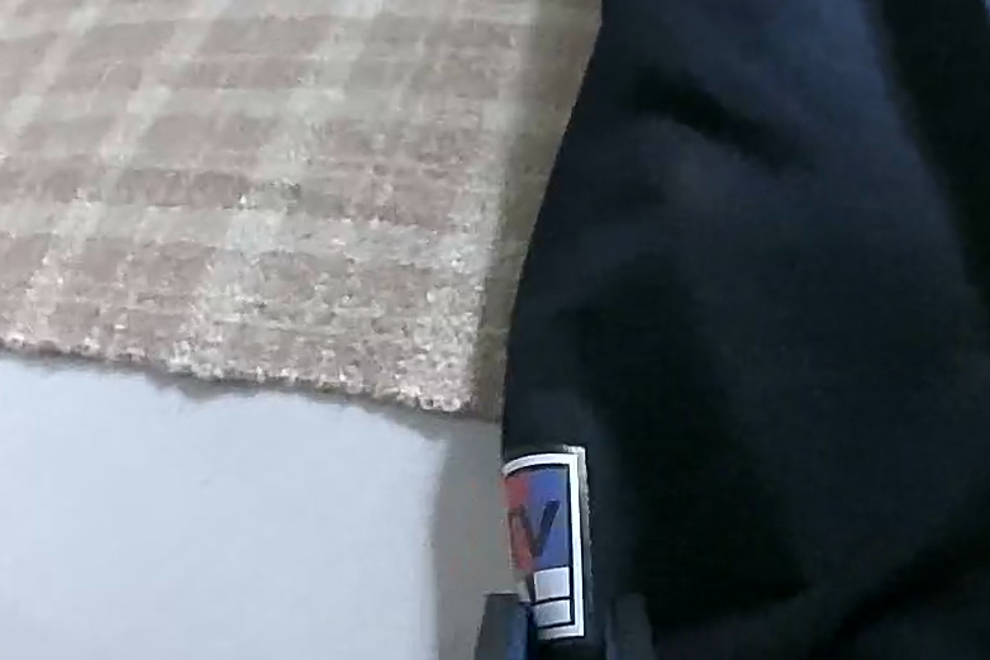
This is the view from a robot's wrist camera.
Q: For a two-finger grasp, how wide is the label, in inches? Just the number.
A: 0.5
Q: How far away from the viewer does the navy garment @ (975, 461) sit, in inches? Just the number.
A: 5.2
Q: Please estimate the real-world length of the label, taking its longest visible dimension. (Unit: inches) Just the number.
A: 1.2
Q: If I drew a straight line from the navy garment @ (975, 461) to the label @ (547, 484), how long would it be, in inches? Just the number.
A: 3.1
